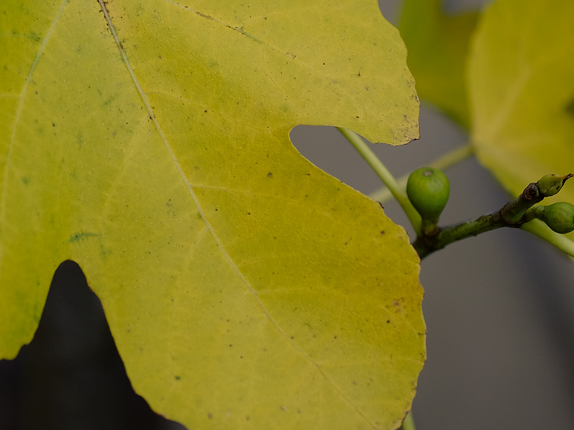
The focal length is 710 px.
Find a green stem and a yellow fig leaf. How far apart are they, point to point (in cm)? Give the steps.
Green stem: pixel (466, 231), depth ~ 19.8 cm
Yellow fig leaf: pixel (176, 168), depth ~ 19.3 cm
Gap in the image plane ~ 8.2 cm
Depth gap = 19.8 - 19.3 = 0.5 cm
Distance = sqrt(gap in the image plane**2 + depth gap**2) = sqrt(8.2**2 + 0.5**2) = 8.2 cm
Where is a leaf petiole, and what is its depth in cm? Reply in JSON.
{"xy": [384, 177], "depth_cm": 21.8}
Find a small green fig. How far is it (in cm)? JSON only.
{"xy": [428, 192], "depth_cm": 20.2}
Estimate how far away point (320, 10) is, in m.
0.186
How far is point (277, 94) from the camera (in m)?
0.193
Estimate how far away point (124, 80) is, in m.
0.198
